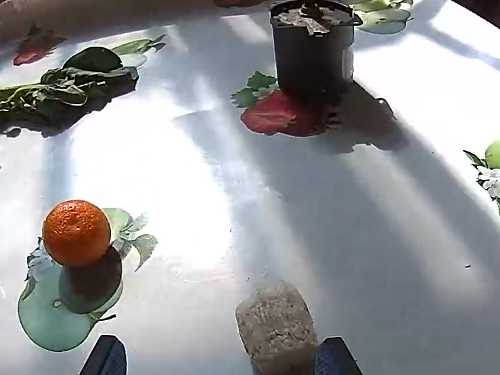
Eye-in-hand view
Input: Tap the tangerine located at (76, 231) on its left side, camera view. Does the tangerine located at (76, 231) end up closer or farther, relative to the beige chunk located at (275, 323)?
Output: closer
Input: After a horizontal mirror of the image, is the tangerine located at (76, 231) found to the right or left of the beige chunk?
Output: right
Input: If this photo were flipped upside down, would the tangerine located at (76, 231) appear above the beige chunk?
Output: no
